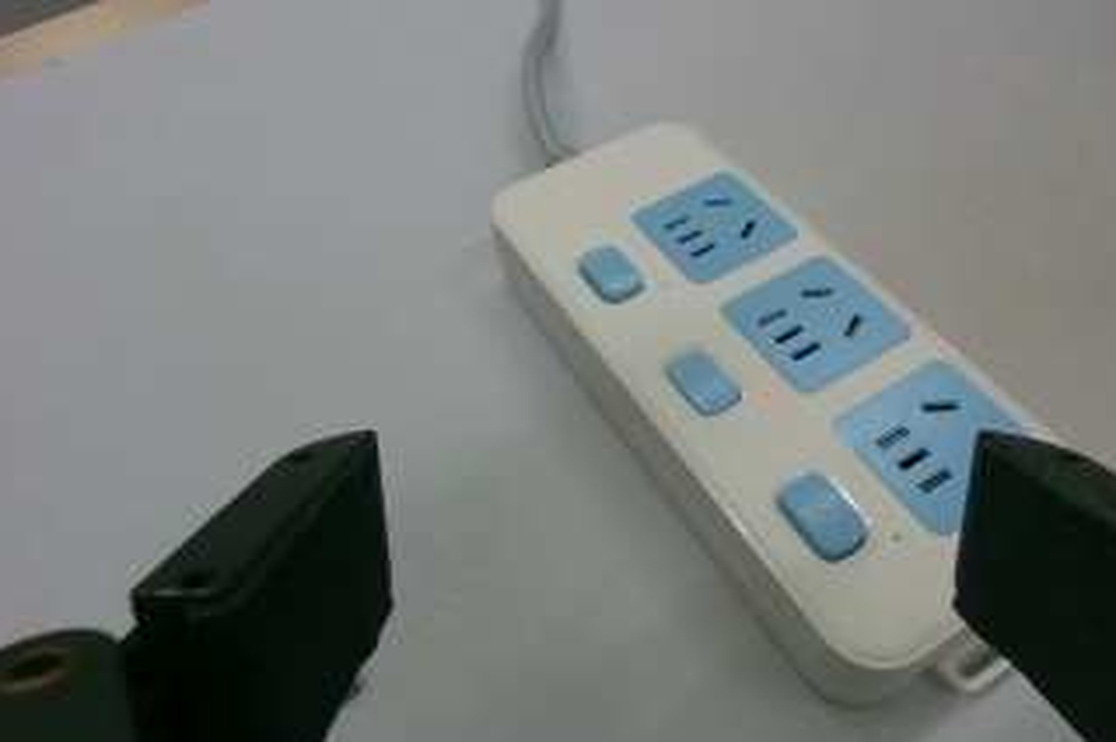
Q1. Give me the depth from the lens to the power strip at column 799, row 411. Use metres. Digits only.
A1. 0.173

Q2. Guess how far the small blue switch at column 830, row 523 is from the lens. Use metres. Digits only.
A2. 0.155

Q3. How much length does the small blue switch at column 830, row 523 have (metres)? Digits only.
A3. 0.018

